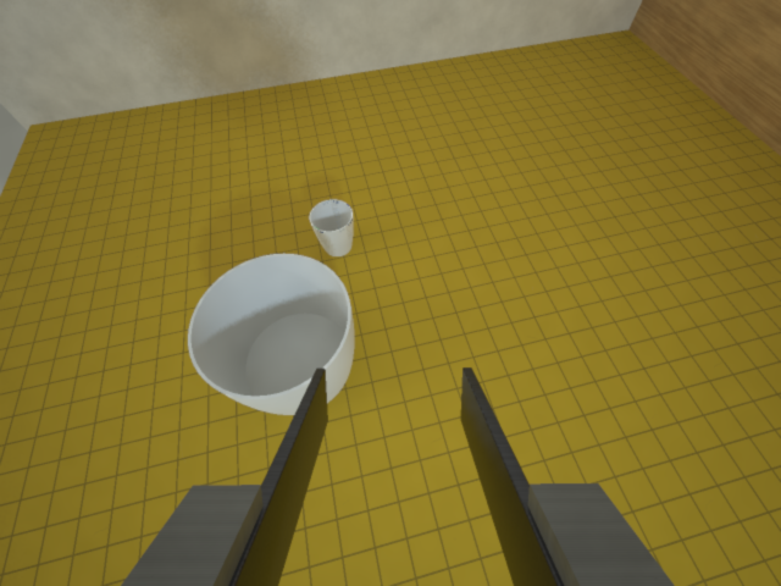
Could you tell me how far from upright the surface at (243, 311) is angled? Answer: 6°
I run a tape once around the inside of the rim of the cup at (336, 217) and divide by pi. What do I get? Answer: 0.049m
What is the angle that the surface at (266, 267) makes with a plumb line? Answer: 1°
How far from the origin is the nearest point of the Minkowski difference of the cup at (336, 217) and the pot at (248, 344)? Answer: 0.069m
